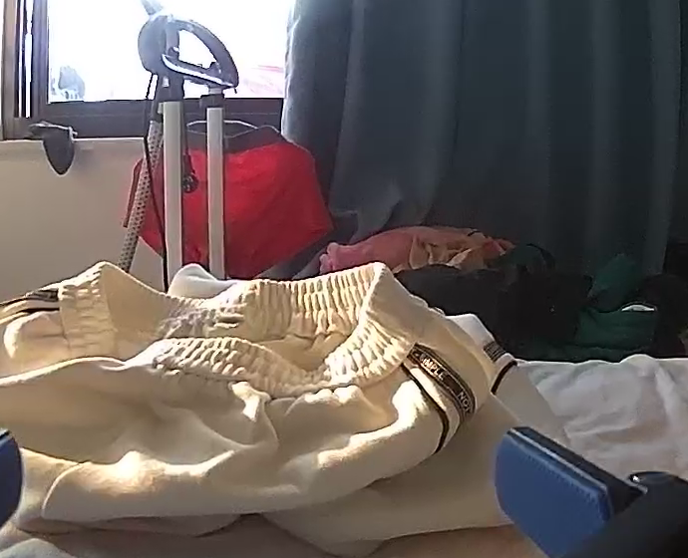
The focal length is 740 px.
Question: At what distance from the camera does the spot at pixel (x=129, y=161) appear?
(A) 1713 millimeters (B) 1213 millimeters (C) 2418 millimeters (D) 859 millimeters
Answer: (A)

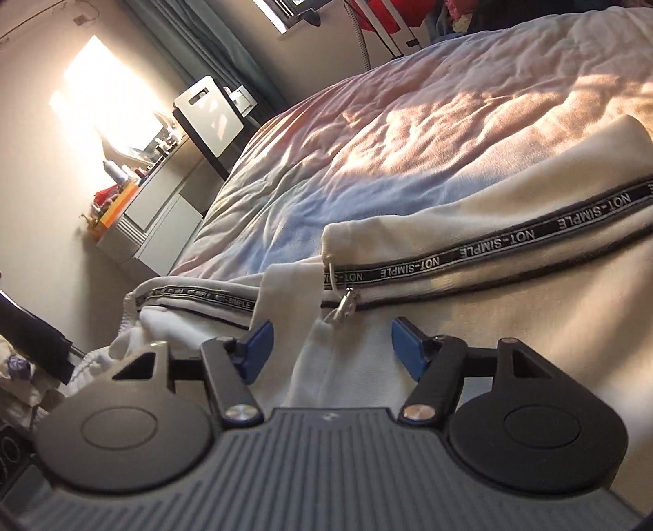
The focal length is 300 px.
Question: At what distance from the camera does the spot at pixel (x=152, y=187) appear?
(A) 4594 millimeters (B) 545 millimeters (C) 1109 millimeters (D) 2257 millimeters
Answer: (C)

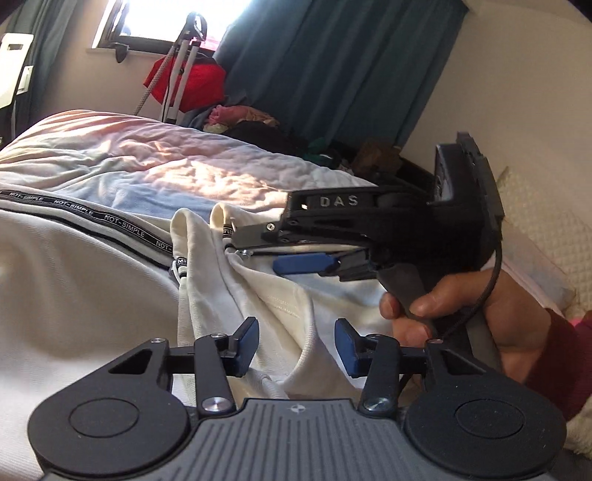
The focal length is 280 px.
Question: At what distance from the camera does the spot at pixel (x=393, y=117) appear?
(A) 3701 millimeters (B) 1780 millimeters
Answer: (B)

